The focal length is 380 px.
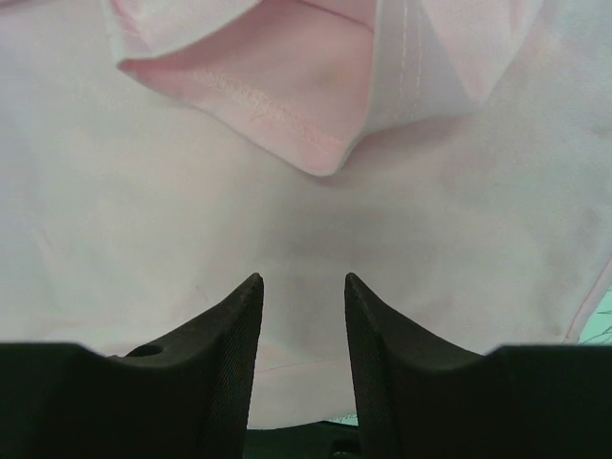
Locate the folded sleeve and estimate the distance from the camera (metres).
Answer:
(287,96), 0.161 metres

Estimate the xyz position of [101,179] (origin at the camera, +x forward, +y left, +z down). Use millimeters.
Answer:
(199, 109, -29)

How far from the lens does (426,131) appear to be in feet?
0.515

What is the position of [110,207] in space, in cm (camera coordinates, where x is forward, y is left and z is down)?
(20.5, 10.8, -1.5)

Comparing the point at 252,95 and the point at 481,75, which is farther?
the point at 252,95

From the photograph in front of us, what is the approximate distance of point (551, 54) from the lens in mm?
136

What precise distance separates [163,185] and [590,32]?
19.0cm

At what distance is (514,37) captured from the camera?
13.3 centimetres

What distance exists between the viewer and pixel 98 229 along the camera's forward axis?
214 millimetres

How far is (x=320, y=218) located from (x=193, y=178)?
6.7 cm

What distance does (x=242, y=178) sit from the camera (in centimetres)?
18.2

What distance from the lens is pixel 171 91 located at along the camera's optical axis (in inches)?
6.72

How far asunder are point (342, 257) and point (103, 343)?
7.07 inches

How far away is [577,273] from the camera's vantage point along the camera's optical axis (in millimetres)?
168

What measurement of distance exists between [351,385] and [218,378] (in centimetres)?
16.6

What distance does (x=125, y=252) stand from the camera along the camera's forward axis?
21.7 cm

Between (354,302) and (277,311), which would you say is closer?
(354,302)

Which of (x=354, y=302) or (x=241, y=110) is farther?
(x=241, y=110)
